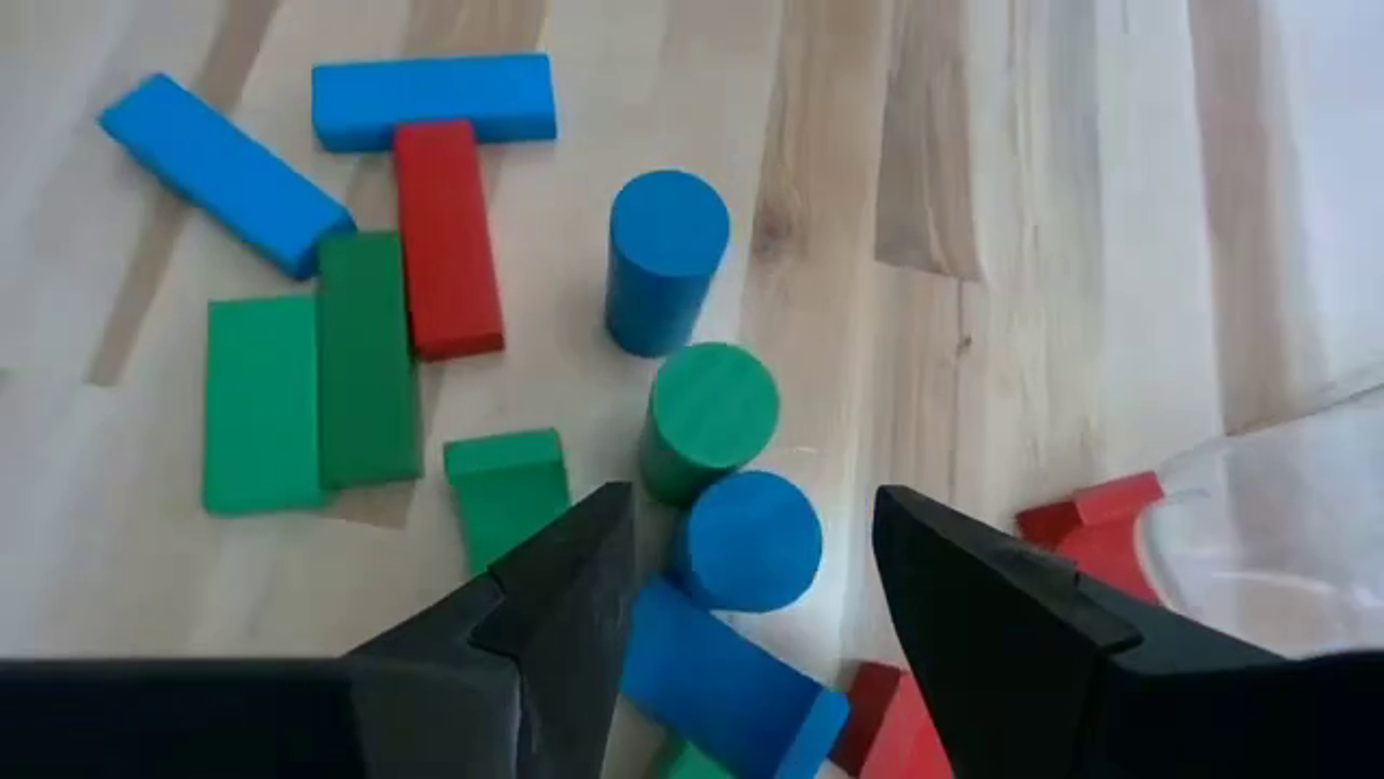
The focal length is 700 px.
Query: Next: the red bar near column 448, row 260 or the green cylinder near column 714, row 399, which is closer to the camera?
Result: The green cylinder
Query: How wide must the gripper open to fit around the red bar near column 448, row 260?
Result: 0.9 inches
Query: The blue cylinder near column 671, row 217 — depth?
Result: 6.8 inches
